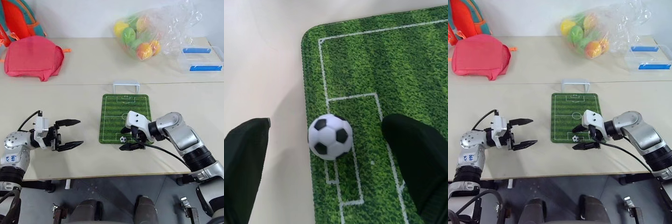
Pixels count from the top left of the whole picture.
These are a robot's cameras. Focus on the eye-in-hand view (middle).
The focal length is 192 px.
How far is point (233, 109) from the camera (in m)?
0.129
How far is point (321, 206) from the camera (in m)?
0.100
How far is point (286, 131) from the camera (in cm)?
11.9
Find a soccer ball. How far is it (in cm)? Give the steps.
Pixel: (330, 137)
Edge pixels: (330, 113), (330, 160)
Size in pixels = 160 - 113 = 47 px
Physical size ≈ 2.4 cm
Distance from the camera = focal length * physical size / size in pixels = 192 * 2.4 / 47 = 9.8 cm
